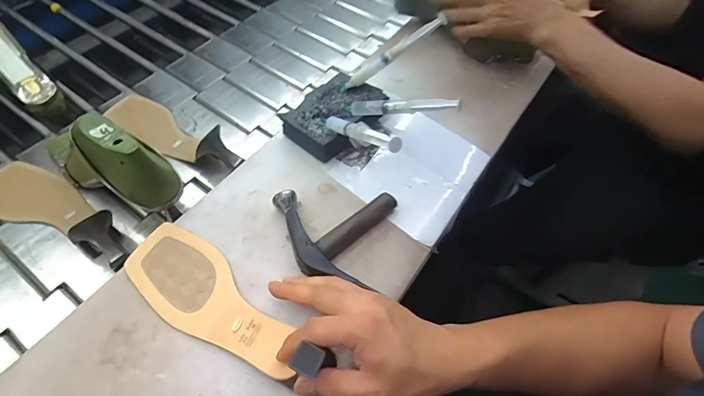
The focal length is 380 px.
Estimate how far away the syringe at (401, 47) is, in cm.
50.0
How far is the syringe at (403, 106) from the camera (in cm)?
44.8
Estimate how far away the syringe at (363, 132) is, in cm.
41.5
